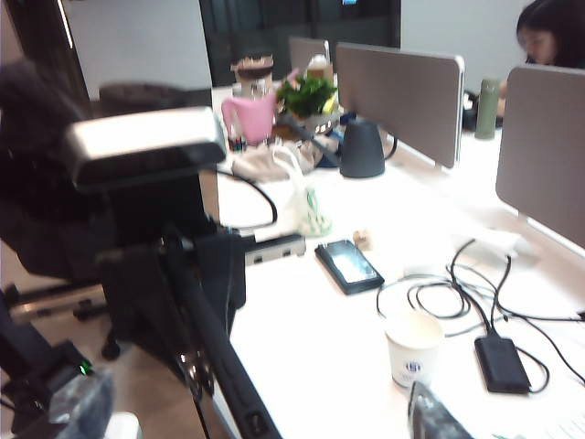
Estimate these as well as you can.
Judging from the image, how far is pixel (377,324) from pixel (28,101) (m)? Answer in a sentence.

Measured point to point, pixel (377,324) and pixel (28,101) are 1.30 meters apart.

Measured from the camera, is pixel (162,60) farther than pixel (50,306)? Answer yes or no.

Yes.

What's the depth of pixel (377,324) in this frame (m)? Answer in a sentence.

From the lens, pixel (377,324) is about 0.69 meters away.

